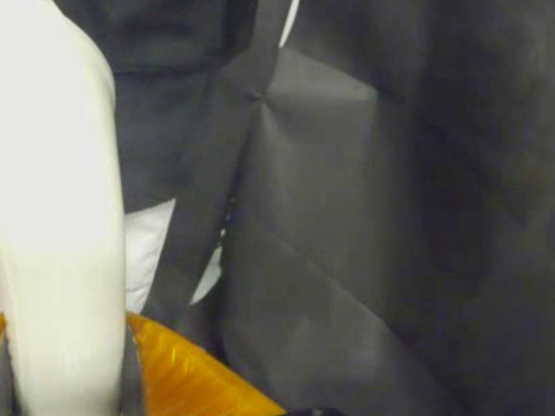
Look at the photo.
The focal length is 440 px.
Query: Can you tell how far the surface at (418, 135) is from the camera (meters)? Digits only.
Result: 0.65
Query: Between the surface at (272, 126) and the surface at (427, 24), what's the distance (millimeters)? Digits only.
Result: 401
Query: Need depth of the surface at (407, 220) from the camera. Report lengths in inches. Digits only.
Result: 28
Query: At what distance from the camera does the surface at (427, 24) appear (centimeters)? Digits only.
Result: 57
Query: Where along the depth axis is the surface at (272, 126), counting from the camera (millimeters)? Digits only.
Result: 861
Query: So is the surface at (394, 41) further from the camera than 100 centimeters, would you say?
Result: No
